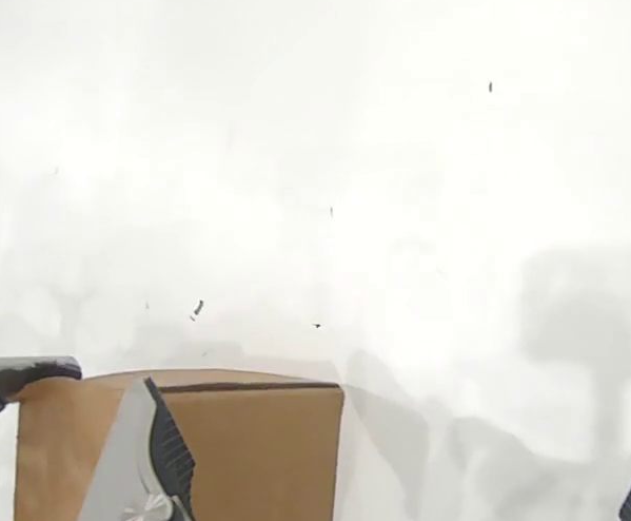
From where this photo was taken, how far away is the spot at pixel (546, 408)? 14.3 centimeters
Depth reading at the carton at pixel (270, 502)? 16.0 centimeters
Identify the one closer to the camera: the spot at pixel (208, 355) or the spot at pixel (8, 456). the spot at pixel (208, 355)
